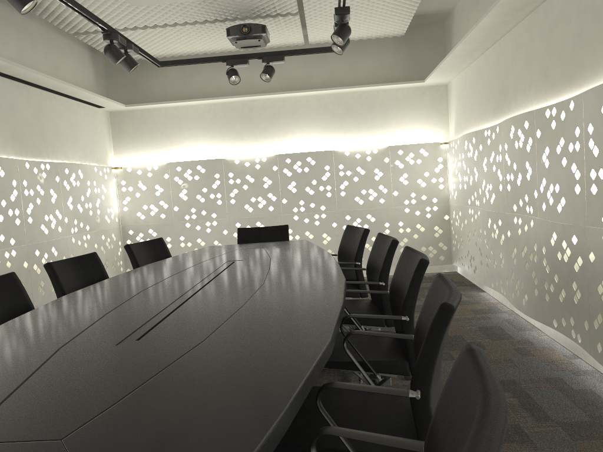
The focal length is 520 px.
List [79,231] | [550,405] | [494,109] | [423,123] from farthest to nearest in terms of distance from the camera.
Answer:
[423,123], [79,231], [494,109], [550,405]

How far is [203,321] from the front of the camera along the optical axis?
1.64 meters

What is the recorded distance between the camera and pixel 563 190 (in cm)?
278

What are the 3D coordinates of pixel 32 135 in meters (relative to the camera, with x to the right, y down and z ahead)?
(-2.19, -0.74, 4.26)

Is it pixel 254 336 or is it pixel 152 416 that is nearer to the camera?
pixel 152 416

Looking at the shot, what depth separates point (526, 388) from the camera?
2536 millimetres

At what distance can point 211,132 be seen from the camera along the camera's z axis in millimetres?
5755

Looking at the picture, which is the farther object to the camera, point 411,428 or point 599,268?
point 599,268

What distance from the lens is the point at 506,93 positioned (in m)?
3.78

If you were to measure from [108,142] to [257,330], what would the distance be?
482 cm

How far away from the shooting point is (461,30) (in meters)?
4.88

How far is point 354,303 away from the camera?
2.90 m

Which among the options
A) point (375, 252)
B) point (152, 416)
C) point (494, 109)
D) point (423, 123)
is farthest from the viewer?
point (423, 123)

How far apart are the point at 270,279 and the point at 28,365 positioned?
1.13 m

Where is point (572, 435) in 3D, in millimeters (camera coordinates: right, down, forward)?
(1065, 827, 2056)

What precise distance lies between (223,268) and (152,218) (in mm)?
3212

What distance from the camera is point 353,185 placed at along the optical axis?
5.57m

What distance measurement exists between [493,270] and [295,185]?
7.52 feet

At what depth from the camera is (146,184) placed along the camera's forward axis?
5703 millimetres

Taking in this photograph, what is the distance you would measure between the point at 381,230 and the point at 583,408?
3.42 meters

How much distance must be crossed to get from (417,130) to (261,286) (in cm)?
397

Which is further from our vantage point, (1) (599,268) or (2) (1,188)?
(2) (1,188)

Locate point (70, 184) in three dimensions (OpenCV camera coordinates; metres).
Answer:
(-2.07, -0.37, 4.69)
